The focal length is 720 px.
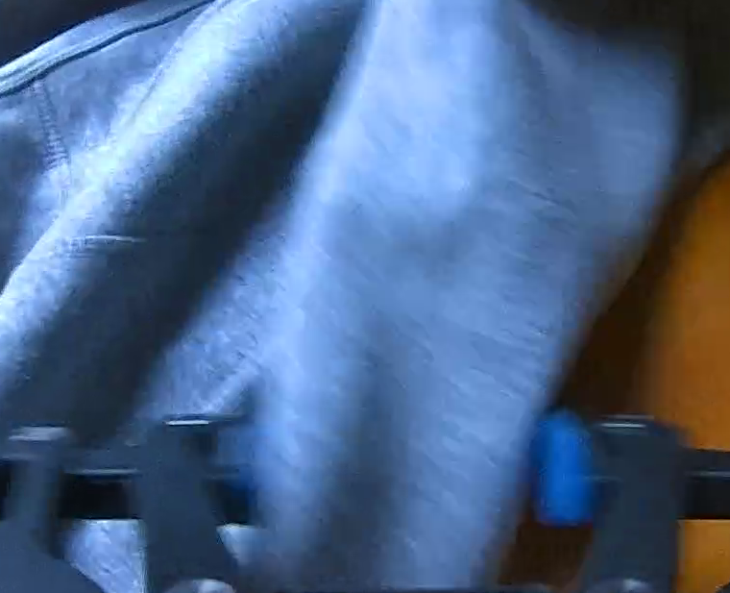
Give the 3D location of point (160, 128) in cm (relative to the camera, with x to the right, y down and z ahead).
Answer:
(-5.5, -4.4, 18.3)

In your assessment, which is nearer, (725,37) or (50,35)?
(725,37)

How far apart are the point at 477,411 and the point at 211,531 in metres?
0.063

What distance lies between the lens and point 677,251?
15.5cm

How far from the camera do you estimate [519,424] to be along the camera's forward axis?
0.125 m

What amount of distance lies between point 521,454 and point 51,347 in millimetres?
105

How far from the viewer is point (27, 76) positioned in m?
0.223

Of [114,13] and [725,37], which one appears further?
[114,13]

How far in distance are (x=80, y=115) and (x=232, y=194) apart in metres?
0.081

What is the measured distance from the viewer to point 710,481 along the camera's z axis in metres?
0.084

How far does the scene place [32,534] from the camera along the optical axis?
7.3cm

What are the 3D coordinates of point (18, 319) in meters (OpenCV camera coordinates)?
(-0.081, 0.007, 0.153)

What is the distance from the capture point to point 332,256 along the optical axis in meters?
0.135

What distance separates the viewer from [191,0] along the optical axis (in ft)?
0.835

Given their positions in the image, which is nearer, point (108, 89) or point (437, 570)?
point (437, 570)

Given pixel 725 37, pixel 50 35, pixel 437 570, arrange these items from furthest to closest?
pixel 50 35, pixel 725 37, pixel 437 570

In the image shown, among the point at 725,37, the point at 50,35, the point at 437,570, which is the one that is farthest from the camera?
the point at 50,35

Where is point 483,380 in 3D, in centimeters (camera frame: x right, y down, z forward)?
(2.1, 1.5, 12.8)

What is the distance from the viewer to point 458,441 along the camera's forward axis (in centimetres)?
12.6

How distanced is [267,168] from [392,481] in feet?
0.321

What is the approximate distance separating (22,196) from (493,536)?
16.9 centimetres

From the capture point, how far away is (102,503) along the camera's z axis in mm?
92
